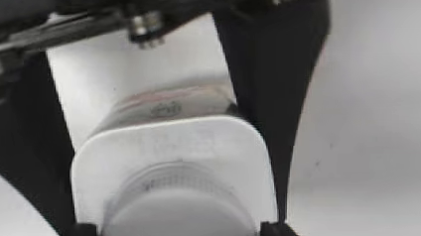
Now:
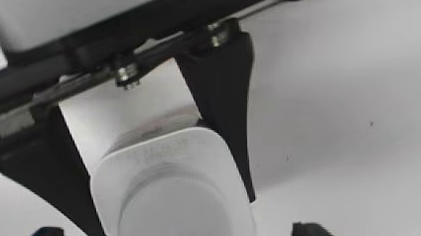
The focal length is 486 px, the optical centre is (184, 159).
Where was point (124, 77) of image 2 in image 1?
[141, 30]
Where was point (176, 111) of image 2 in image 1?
[195, 81]
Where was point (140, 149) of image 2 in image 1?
[148, 133]
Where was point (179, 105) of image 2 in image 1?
[200, 74]
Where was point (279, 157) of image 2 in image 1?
[309, 158]
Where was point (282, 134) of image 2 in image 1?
[319, 132]
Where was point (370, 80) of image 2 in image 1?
out of view
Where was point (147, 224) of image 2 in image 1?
out of view
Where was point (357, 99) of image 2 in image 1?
[419, 106]
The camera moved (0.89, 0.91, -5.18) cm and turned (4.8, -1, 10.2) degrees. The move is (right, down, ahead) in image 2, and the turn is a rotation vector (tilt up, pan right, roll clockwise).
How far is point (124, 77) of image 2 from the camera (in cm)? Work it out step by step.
Match in image 1: (141, 30)
Lens distortion: small
Corrected for the turn = (141, 30) rotated by (-4.8, 1, -10.2) degrees = (132, 81)
Parallax in x = 132 − 124 = 8 px, too small to triangulate
Estimated depth ≈ 15.8 cm
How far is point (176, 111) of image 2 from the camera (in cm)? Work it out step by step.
Match in image 1: (195, 81)
Lens distortion: small
Corrected for the turn = (195, 81) rotated by (-4.8, 1, -10.2) degrees = (193, 121)
Parallax in x = 193 − 176 = 17 px
Pixels from centre = 193 − 184 = 9 px
Depth = (focal length × move right − pixels from centre × move ahead) ÷ parallax = (486 × 0.89 − 9 × (-5.18)) ÷ 17 = (432.54 − (-46.62)) ÷ 17 = 479.16 ÷ 17 = 28.2 cm
